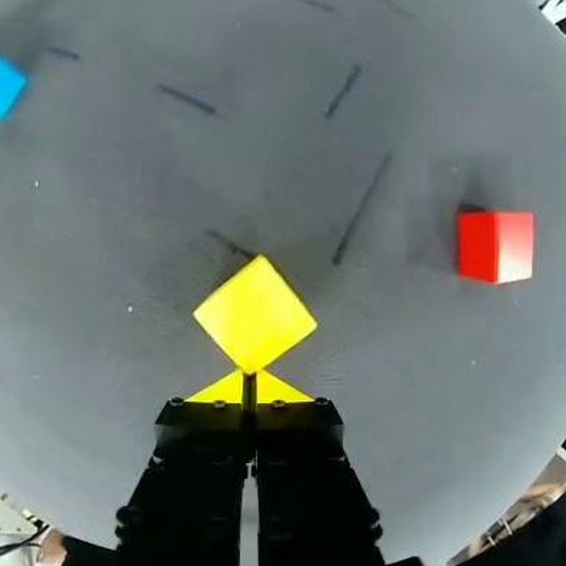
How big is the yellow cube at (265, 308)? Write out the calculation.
Actual span ≈ 3.2 cm
Endpoints: (220, 346), (291, 288)
Span in pixels = √((291 − 220)² + (346 − 288)²) = 92 px
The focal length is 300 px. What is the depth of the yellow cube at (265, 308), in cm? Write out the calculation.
Distance from the camera = focal length × actual span ÷ span in pixels = 300 × 3.2 ÷ 92 = 10.4 cm
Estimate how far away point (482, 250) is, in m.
0.106
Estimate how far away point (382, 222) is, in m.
0.124
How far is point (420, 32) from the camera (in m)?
0.111
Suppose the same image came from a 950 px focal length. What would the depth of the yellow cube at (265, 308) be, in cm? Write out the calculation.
Distance from the camera = focal length × actual span ÷ span in pixels = 950 × 3.2 ÷ 92 = 33.0 cm
